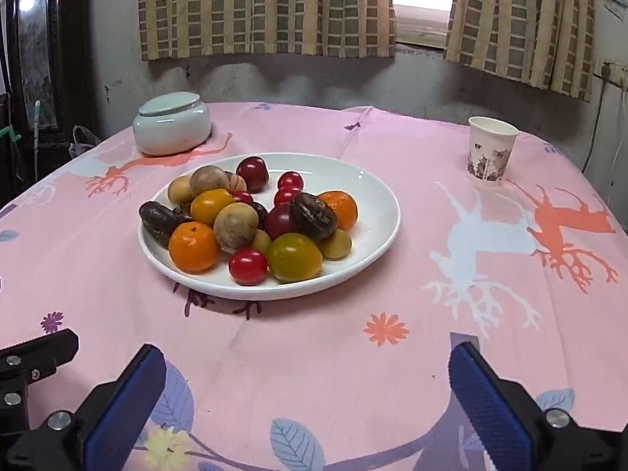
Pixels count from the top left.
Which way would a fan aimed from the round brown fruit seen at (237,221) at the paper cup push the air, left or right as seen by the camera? right
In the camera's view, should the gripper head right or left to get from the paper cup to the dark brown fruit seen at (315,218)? left
